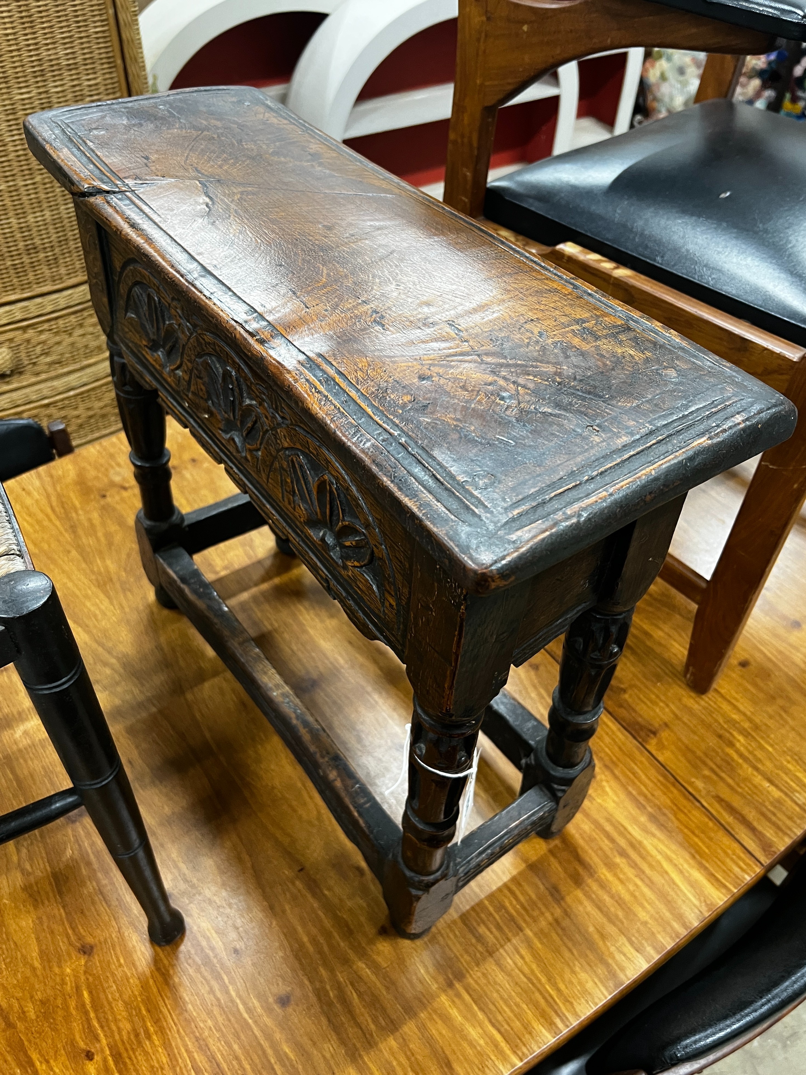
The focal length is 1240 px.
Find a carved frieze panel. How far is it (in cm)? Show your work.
Location: (260, 445)
Endpoints: (118, 274), (399, 639)
Size in the image = sqrt((399 - 118)^2 + (639 - 274)^2) = 461 px
Actual size: about 31.2 cm
Depth = focal length * actual size / size in the image = 1240 * 31.2 / 461 = 83.9 cm
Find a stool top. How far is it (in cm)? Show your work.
Location: (413, 329)
Endpoints: (42, 114), (681, 490)
Size in the image = sqrt((681 - 42)^2 + (490 - 114)^2) = 741 px
Actual size: about 47.2 cm
Depth = focal length * actual size / size in the image = 1240 * 47.2 / 741 = 79.0 cm
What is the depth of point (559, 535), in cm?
67.1
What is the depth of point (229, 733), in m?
1.15
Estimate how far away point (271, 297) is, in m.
0.81
